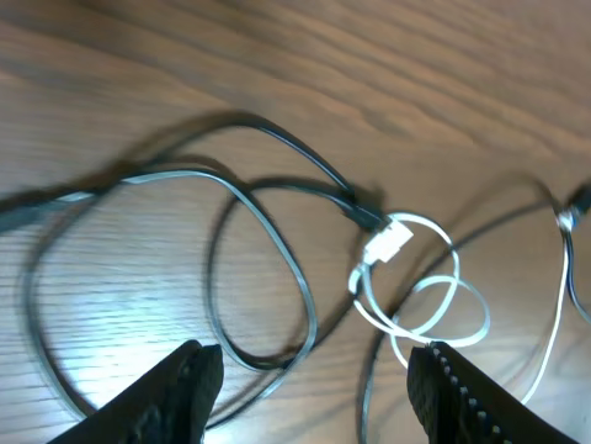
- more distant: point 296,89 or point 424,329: Point 424,329.
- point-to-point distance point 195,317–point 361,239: 11.1 cm.
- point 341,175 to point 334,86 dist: 5.1 cm.
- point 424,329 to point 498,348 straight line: 10.0 cm.
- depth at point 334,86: 22.6 cm.
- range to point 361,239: 25.6 cm.
